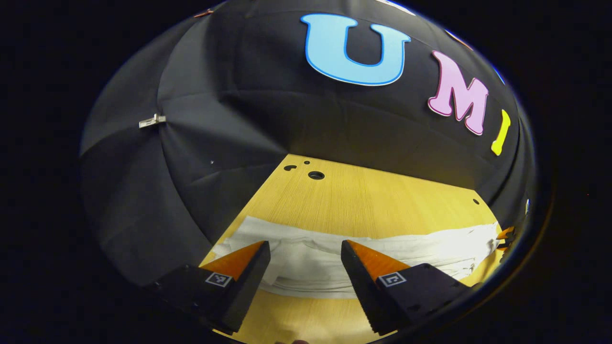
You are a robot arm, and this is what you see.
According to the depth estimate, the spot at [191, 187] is 17 in from the camera.
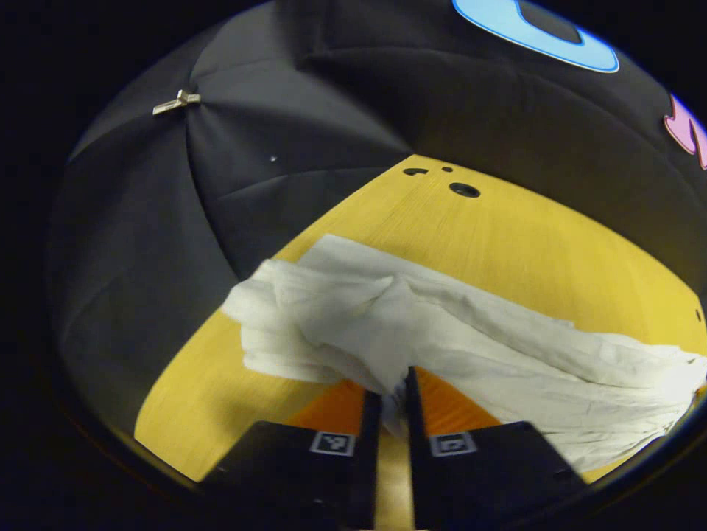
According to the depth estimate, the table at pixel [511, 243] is 10 in from the camera.
